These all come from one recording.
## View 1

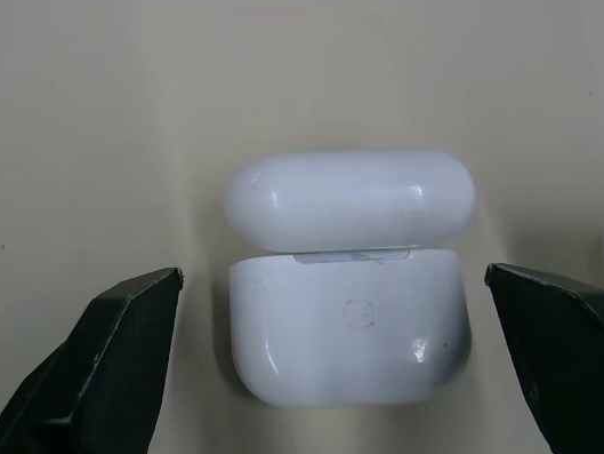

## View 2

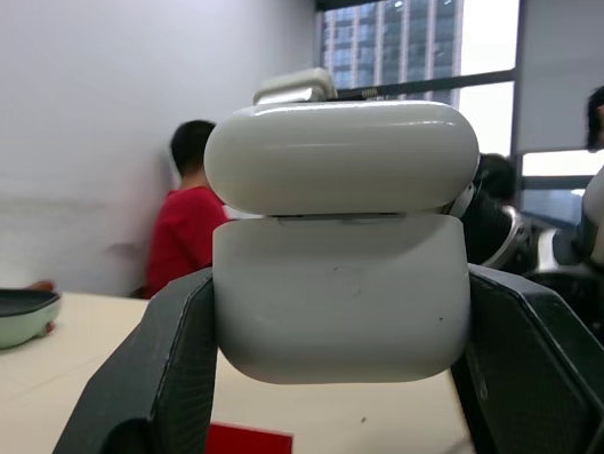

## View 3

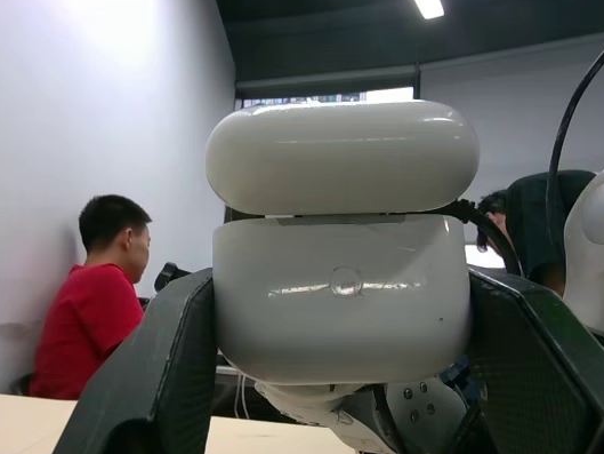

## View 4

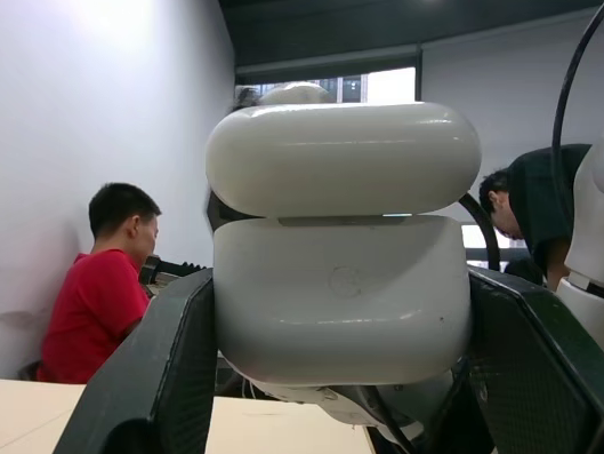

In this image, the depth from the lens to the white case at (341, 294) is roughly 3 inches.
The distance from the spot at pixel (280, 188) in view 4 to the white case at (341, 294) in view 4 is 1 inch.
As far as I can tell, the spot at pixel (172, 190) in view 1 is 5 inches from the camera.
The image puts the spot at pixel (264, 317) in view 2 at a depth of 3 inches.
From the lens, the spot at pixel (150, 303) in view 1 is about 3 inches away.
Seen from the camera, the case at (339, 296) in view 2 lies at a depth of 3 inches.
